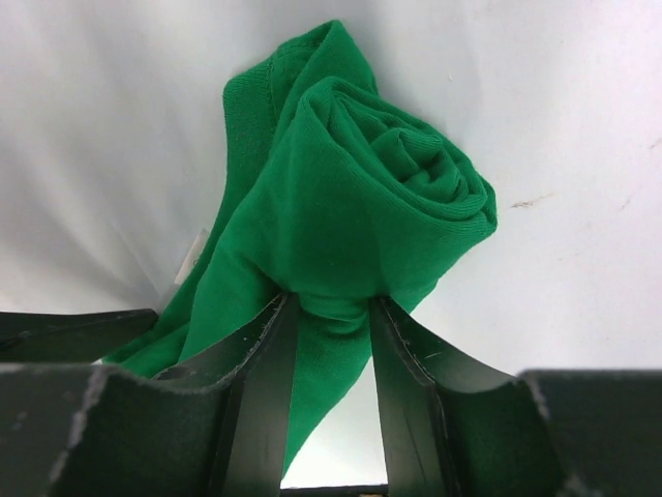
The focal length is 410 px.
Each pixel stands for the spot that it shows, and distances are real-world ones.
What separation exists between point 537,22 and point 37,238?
8.96 inches

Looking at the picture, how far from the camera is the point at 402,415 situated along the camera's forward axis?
0.076 meters

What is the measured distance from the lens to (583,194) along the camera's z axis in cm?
14.5

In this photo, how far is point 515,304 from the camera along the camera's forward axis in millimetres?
170

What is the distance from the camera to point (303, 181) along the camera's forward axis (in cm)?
11.9

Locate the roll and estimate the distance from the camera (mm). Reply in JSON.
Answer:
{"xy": [414, 176], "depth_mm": 126}

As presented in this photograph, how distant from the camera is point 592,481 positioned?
0.029 m

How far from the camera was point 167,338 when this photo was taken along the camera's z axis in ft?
0.662

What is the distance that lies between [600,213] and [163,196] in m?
0.173

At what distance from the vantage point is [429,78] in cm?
13.5

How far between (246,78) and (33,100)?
9.3 centimetres

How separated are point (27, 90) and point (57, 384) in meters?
0.176

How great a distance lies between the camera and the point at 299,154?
0.382ft

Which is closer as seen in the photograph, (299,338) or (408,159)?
(408,159)

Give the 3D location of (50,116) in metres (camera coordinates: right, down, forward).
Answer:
(-0.116, -0.055, 0.163)

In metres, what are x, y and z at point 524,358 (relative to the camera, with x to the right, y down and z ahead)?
(0.086, 0.049, 0.182)

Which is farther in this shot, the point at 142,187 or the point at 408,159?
the point at 142,187

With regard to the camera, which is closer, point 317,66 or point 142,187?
point 317,66
